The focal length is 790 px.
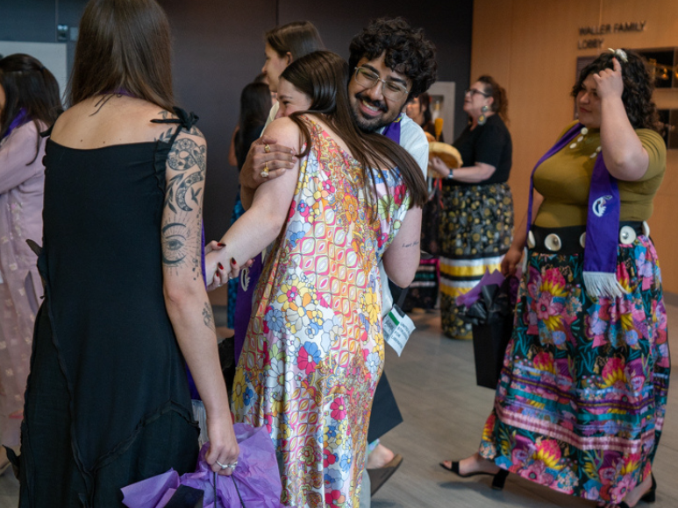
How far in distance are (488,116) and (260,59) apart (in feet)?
11.4

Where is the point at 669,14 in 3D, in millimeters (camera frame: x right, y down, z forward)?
(2870, -2082, 6843)

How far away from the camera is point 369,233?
196 cm

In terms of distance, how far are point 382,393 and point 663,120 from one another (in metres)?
5.21

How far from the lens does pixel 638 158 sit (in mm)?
2627

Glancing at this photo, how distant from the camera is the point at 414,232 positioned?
207cm

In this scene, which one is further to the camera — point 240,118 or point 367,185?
point 240,118

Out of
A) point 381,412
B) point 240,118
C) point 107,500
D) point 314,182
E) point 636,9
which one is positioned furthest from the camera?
point 636,9

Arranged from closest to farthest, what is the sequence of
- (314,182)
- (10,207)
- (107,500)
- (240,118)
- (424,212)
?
(107,500) < (314,182) < (10,207) < (240,118) < (424,212)

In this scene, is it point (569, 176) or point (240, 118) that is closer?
point (569, 176)

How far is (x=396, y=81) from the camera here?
2.17 m

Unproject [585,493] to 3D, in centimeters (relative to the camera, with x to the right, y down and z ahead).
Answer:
(91, 88, 291)

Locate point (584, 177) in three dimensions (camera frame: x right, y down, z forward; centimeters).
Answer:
(88, -27, 281)

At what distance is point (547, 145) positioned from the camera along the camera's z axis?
830cm

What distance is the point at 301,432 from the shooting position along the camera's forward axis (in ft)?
6.16

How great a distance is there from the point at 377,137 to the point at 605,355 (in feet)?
4.53

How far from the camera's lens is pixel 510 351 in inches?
121

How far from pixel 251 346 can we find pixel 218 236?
6.59m

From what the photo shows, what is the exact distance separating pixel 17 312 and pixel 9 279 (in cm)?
14

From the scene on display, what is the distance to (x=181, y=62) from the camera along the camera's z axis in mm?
7803

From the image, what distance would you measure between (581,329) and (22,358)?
7.32ft

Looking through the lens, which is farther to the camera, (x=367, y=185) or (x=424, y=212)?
(x=424, y=212)

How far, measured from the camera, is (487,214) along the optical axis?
17.8ft
